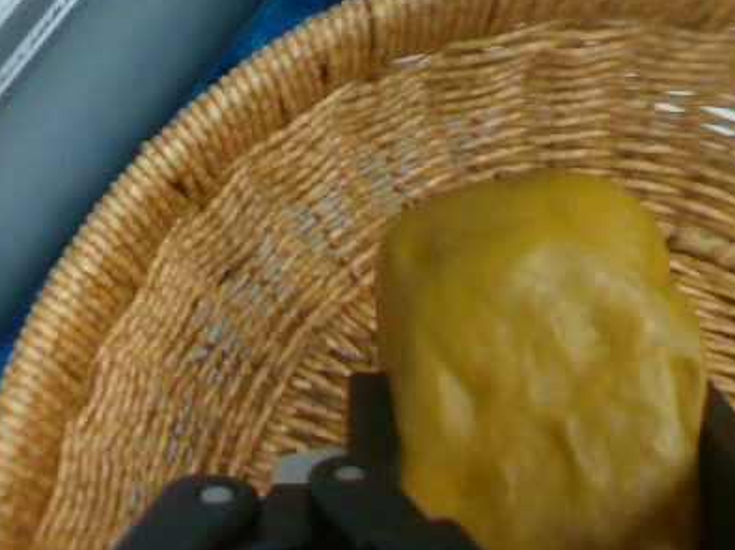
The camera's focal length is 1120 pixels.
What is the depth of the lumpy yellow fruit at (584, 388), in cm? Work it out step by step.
True size ~ 4.3 cm
Edge pixels: (393, 392), (706, 386)
Size in pixels = sqrt((706 - 393)**2 + (392 - 386)**2) = 313 px
Depth = focal length * true size / size in pixels = 1120 * 4.3 / 313 = 15.4 cm
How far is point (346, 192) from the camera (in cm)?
27.9
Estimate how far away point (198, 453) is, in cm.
27.8
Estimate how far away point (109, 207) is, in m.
0.233
